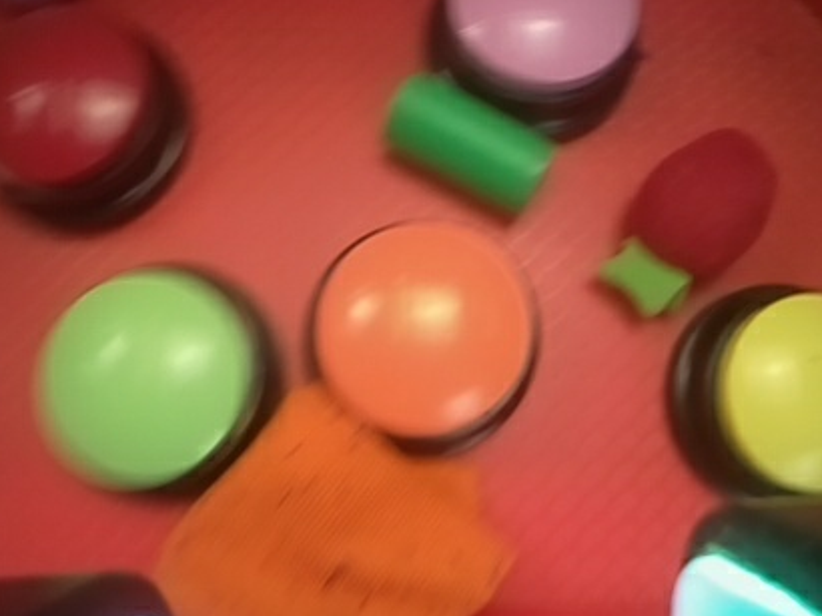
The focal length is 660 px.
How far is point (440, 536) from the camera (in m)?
0.233
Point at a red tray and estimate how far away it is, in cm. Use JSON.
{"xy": [285, 5], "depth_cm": 27.4}
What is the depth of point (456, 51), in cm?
24.5
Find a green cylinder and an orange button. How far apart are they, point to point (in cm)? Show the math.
Green cylinder: pixel (442, 129), depth ≈ 24.4 cm
Orange button: pixel (424, 310), depth ≈ 23.3 cm
Offset across the image ≈ 6.9 cm
Depth offset = 24.4 − 23.3 = 1.1 cm
Total distance = √(offset across the image² + depth offset²) = √(6.9² + 1.1²) = 7.0 cm
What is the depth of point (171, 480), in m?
0.230
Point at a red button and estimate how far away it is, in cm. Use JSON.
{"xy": [67, 95], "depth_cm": 23.6}
